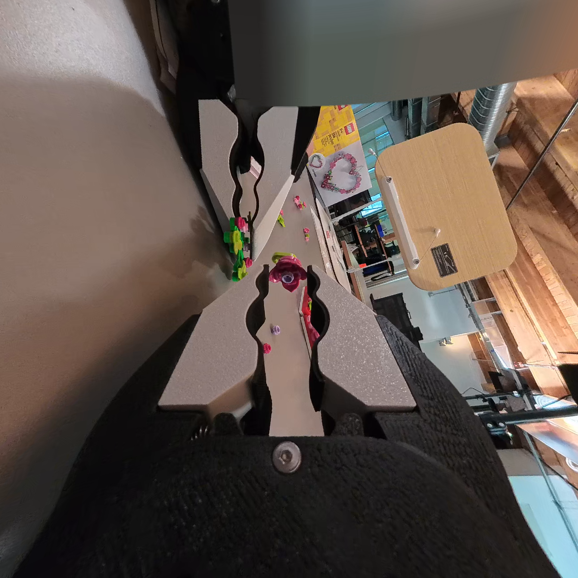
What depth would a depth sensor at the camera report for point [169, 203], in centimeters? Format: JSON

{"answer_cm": 13.6}

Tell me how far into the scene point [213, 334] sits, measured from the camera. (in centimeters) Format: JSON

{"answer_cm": 8.6}

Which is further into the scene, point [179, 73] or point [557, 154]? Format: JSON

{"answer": "point [557, 154]"}

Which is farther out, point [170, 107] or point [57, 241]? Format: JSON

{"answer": "point [170, 107]"}

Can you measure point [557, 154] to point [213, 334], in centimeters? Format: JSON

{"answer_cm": 445.5}

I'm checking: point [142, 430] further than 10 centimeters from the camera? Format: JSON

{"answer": false}

